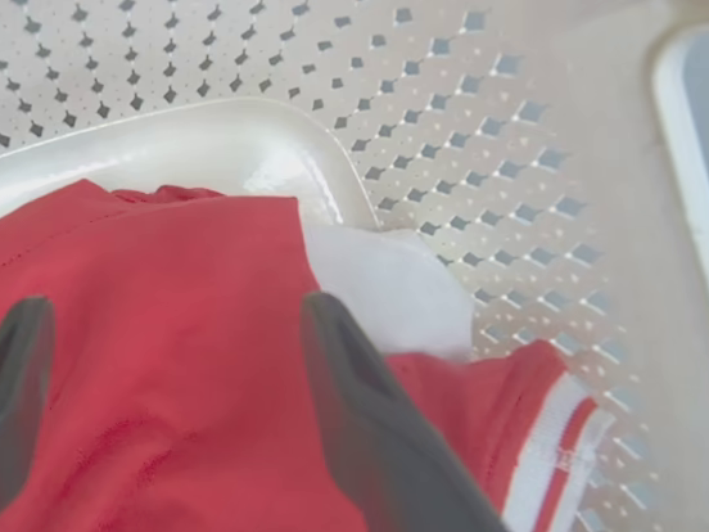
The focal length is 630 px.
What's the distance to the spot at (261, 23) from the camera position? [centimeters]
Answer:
18.4 centimeters.
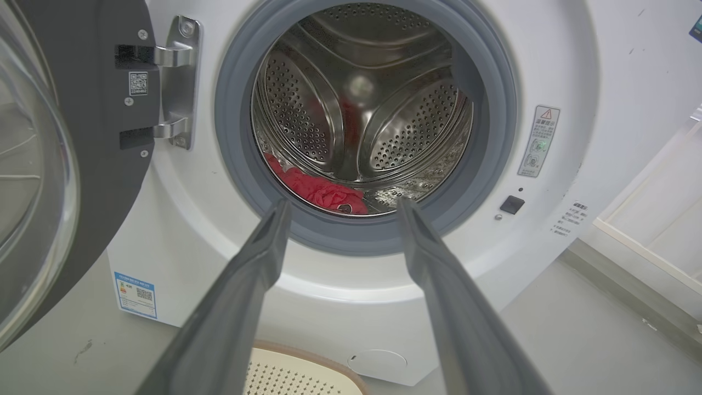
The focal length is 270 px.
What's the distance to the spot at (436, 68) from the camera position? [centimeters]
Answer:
61.7 centimeters.
